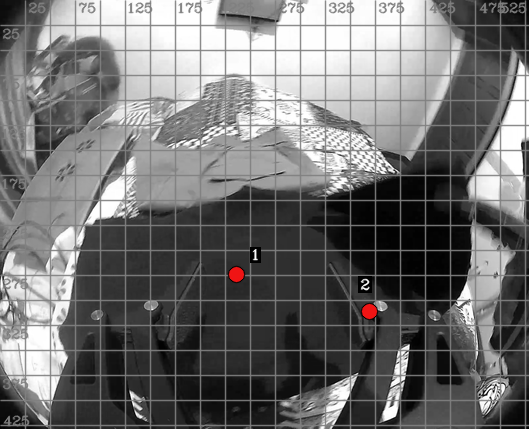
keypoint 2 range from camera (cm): 7.0
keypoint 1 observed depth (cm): 20.2
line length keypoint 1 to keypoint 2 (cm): 15.3
